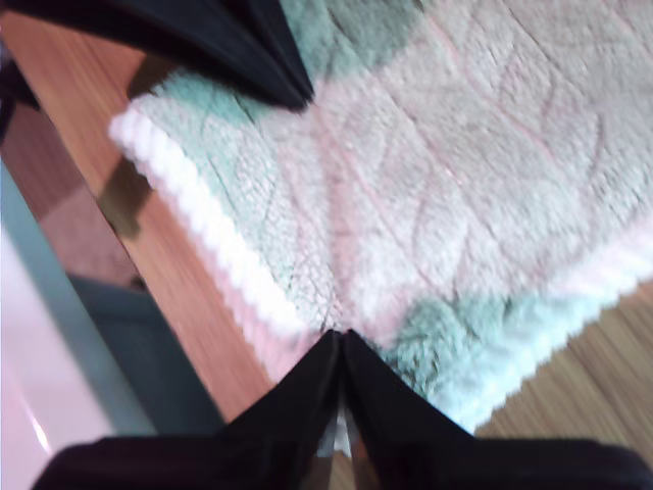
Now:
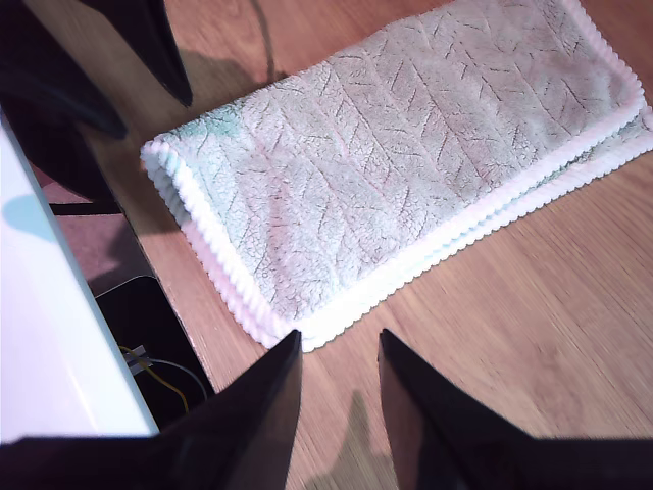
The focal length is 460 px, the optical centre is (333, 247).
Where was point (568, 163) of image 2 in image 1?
out of view
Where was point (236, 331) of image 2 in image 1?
hidden
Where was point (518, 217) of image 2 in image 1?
out of view
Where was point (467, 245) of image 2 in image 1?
out of view
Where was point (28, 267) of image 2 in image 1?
out of view
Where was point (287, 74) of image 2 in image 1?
out of view
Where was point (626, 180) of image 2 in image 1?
out of view
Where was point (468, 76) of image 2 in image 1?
out of view
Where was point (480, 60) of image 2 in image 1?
out of view
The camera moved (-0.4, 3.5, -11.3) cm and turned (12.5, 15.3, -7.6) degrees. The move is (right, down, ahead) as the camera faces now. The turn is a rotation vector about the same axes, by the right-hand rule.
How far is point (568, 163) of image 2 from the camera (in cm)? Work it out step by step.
Match in image 1: out of view, so can't triangulate
Estimated depth ≈ 27.4 cm
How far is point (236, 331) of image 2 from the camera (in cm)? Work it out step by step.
Match in image 1: hidden, so can't triangulate
Estimated depth ≈ 22.7 cm
